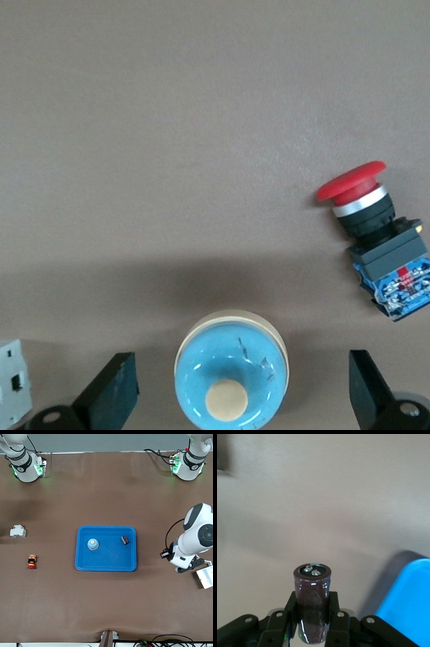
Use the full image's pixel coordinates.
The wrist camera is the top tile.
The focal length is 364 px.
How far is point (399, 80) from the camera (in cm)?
20.5
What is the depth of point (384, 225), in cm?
17.9
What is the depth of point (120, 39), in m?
0.202
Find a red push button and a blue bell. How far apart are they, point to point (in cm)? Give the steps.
Red push button: at (380, 246), depth ≈ 18.0 cm
Blue bell: at (232, 376), depth ≈ 17.4 cm
Difference across the image ≈ 9.6 cm
Depth difference = 18.0 - 17.4 = 0.6 cm
Straight-line distance = √(difference across the image² + depth difference²) = √(9.6² + 0.6²) = 9.6 cm
